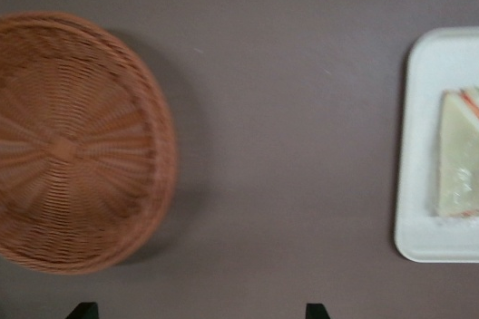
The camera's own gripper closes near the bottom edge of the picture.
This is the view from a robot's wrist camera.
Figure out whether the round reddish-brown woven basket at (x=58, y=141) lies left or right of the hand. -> left
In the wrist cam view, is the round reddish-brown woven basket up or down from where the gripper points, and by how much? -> up 7.3 cm
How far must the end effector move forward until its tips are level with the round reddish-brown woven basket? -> roughly 28.6 cm
